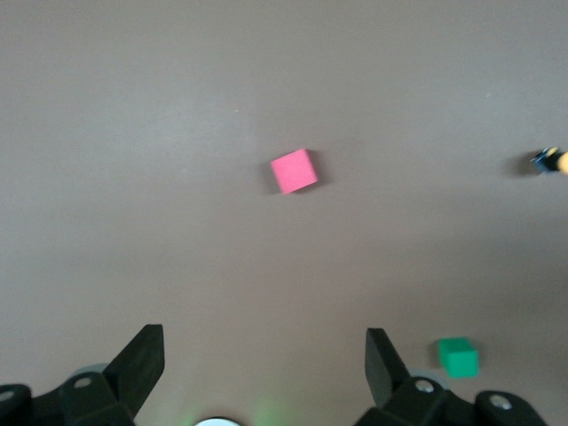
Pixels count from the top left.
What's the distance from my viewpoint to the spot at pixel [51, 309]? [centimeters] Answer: approximately 73.0 centimeters
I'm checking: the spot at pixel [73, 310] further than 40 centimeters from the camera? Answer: yes
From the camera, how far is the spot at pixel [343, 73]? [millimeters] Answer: approximately 591 millimeters
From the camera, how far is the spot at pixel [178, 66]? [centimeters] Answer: approximately 61.6 centimeters
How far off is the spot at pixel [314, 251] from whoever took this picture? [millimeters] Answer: approximately 651 millimeters
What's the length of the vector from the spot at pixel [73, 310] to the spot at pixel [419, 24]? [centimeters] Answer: approximately 86.5 centimeters
